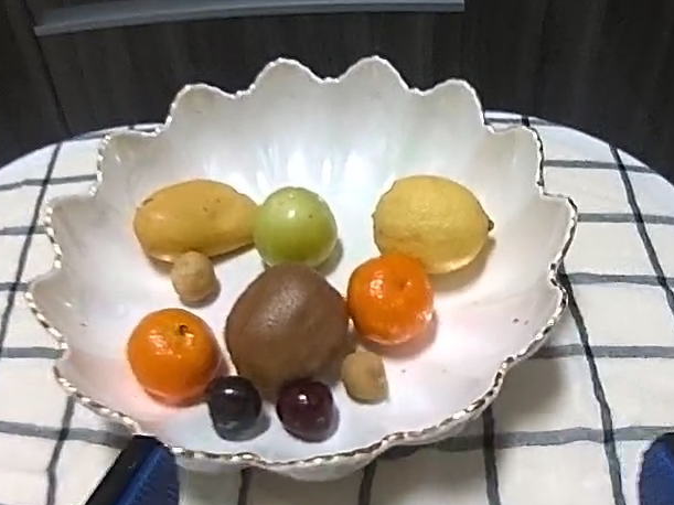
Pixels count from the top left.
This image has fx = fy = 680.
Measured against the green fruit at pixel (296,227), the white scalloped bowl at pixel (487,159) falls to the right in the image.
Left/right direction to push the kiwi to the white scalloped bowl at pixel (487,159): right.
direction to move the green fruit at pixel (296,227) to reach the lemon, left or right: right
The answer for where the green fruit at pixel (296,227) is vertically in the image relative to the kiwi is up.
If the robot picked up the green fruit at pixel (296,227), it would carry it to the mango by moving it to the left in the frame.
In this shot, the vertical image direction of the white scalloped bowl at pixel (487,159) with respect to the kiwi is up.
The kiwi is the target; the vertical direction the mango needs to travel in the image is down.
